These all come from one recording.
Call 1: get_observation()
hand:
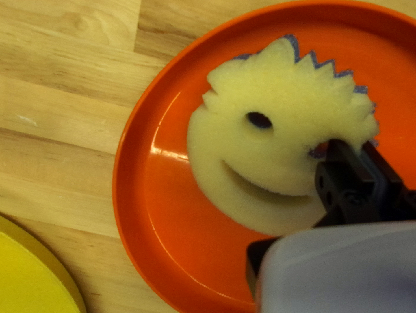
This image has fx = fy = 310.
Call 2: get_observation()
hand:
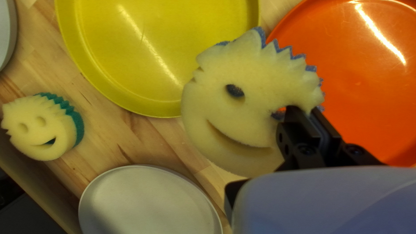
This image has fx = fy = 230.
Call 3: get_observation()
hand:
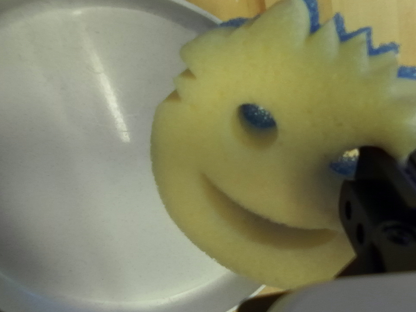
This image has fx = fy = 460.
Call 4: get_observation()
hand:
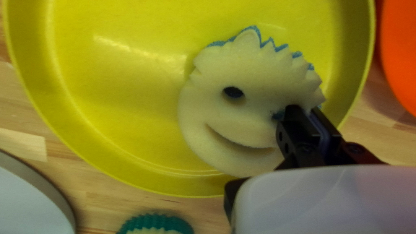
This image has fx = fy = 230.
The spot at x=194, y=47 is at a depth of 17.7 cm.
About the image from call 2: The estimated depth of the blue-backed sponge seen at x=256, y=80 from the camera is 13.9 cm.
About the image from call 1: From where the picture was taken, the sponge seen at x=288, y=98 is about 13.9 cm away.
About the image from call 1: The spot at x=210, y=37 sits 16.8 cm from the camera.
